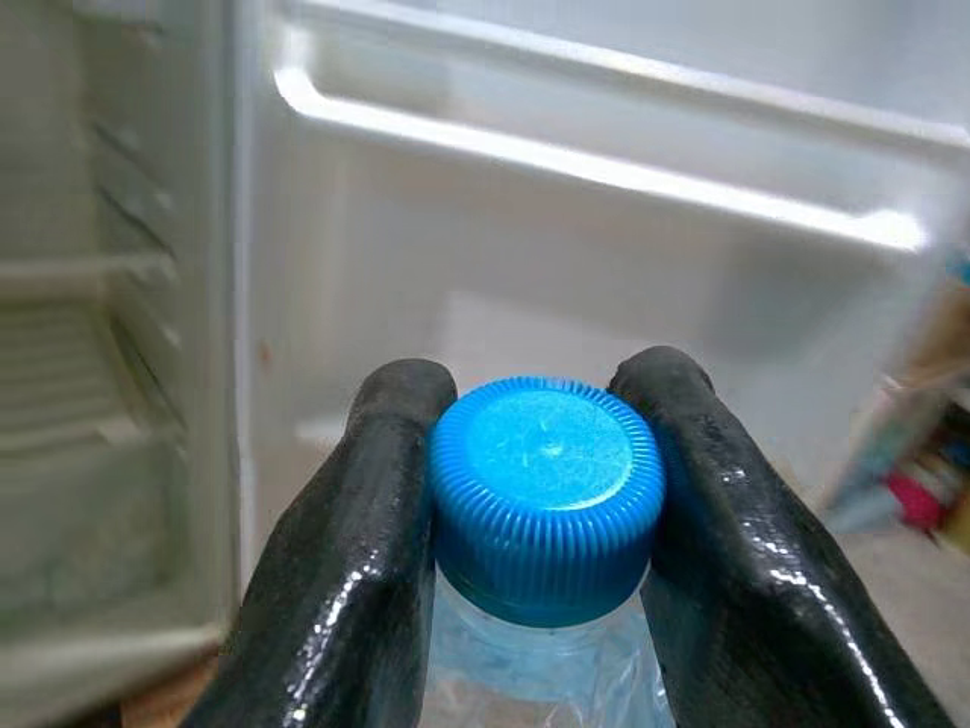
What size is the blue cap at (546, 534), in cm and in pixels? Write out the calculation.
Actual span ≈ 3.2 cm
Edges: (546, 378), (546, 627)
Apparent span = 627 - 378 = 249 px
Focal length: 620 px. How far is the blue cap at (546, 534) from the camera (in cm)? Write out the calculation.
Depth = focal length * actual span / apparent span = 620 * 3.2 / 249 = 8.0 cm
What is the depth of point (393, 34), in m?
0.289
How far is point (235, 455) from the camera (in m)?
0.397
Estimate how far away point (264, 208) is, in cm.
32.9
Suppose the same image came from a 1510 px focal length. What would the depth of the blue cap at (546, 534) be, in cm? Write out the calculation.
Depth = focal length * actual span / apparent span = 1510 * 3.2 / 249 = 19.4 cm
